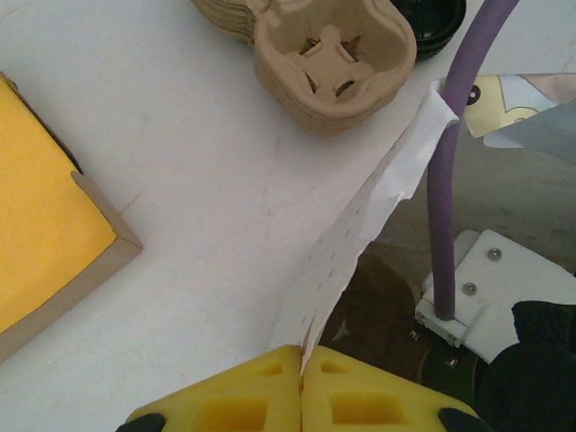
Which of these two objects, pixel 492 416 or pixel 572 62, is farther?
pixel 572 62

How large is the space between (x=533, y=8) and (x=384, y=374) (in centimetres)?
47.4

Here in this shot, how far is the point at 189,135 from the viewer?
0.366 metres

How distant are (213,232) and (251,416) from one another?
0.933 ft

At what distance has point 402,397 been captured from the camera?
0.224 ft

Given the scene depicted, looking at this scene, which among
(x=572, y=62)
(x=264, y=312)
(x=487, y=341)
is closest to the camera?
(x=487, y=341)

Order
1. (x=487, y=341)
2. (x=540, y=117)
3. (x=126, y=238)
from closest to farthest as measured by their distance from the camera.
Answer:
(x=540, y=117)
(x=487, y=341)
(x=126, y=238)

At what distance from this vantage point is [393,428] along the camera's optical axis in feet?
0.195

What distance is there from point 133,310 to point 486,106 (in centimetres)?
29.3

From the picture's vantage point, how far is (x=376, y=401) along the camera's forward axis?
0.071m

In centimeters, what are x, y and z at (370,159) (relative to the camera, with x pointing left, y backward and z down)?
(-7.2, -37.2, -5.0)

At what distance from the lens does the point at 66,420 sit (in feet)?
1.033

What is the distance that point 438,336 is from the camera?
0.590ft

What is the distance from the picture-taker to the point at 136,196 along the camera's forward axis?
353 millimetres

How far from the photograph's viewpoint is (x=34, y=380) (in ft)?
1.046

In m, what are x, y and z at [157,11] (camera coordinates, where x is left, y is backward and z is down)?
(0.121, -0.389, -0.189)

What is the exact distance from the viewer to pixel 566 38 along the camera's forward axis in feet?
1.349

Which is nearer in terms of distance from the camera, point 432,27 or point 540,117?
point 540,117

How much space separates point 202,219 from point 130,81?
14.1 centimetres

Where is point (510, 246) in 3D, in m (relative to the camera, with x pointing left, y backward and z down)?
(-0.098, -0.185, 0.013)

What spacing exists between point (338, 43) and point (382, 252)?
0.173m

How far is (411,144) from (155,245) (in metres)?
0.292

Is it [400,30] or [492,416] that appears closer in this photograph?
[492,416]
